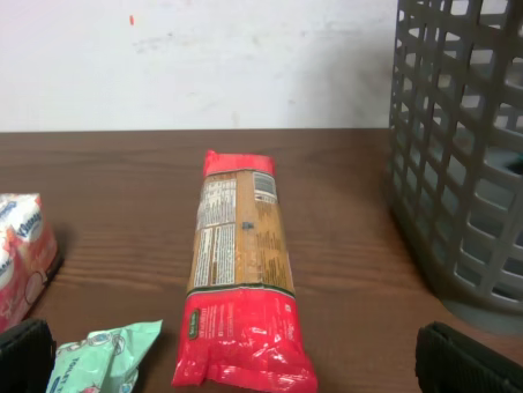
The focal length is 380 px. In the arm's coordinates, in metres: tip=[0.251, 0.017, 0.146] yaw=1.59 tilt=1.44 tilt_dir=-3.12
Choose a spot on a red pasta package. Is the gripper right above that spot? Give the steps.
Red pasta package: at (243, 351)
Going straight down, the gripper lands: below the image
Error right in the image ≈ 0.002 m
Error up in the image ≈ 0.090 m
Image right, in the arm's axes = (cos(yaw), sin(yaw)) = (cos(1.59), sin(1.59)) = (-0.019, 1.000)
Image up, in the arm's axes = (-sin(yaw), cos(yaw)) = (-1.000, -0.019)
Move = error right × image right + error up × image up = 0.002 × (-0.019, 1.000) + 0.090 × (-1.000, -0.019) = (-0.090, 0.000) m
New position = tip + move = (0.251, 0.017) + (-0.090, 0.000) = (0.161, 0.017) m
Length of the move = √((-0.090)² + 0.000²) = 0.090 m
Lined up (within 0.02 m)? 0.090 ≥ 0.02, so no
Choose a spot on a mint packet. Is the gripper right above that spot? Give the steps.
Mint packet: at (96, 365)
Going straight down, the gripper lands: below the image
Error right in the image ≈ -0.083 m
Error up in the image ≈ 0.068 m
Image right, in the arm's axes = (cos(yaw), sin(yaw)) = (cos(1.59), sin(1.59)) = (-0.019, 1.000)
Image up, in the arm's axes = (-sin(yaw), cos(yaw)) = (-1.000, -0.019)
Move = error right × image right + error up × image up = -0.083 × (-0.019, 1.000) + 0.068 × (-1.000, -0.019) = (-0.066, -0.084) m
New position = tip + move = (0.251, 0.017) + (-0.066, -0.084) = (0.185, -0.067) m
Length of the move = √((-0.066)² + (-0.084)²) = 0.107 m
Lined up (within 0.02 m)? 0.107 ≥ 0.02, so no
